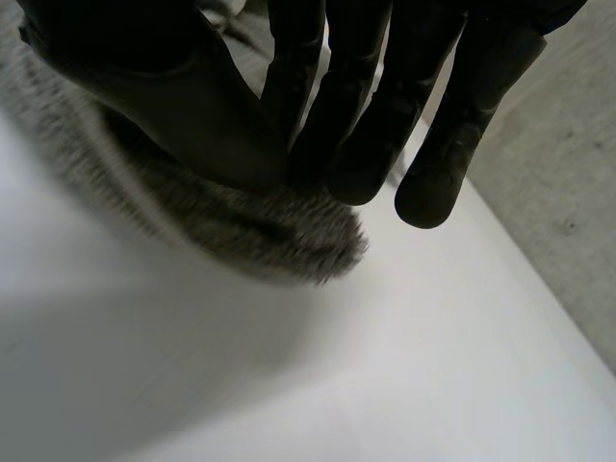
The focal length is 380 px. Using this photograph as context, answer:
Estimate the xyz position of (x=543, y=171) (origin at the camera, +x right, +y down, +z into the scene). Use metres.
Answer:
(0.366, -0.086, 0.577)

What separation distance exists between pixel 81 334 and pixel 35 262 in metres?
0.025

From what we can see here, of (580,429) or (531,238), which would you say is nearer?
(580,429)

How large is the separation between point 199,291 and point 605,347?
0.608m

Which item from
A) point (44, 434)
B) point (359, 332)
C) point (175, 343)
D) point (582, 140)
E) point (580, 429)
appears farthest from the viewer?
point (582, 140)

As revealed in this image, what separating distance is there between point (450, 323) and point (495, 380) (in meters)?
0.045

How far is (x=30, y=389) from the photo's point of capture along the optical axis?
91 millimetres

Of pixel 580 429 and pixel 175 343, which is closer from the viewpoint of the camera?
pixel 175 343

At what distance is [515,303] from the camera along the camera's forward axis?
1.310ft

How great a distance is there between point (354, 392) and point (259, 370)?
47 mm

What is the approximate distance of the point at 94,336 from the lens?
106 millimetres

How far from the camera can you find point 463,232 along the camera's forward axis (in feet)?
1.407

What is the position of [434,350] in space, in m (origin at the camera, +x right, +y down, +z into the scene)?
(0.074, 0.070, 0.216)

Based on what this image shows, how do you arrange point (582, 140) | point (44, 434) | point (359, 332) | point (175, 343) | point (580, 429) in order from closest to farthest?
point (44, 434)
point (175, 343)
point (359, 332)
point (580, 429)
point (582, 140)

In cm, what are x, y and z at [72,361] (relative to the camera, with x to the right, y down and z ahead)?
(-6.1, 3.5, 9.9)

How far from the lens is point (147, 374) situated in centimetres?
10.9

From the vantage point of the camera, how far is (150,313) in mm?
120

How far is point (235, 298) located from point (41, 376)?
6.5cm

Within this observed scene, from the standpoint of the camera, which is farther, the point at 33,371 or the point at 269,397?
the point at 269,397

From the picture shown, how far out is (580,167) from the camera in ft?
1.790

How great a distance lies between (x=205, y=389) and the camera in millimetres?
117

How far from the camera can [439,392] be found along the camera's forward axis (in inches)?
7.67

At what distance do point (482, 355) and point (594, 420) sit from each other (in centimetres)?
19.9
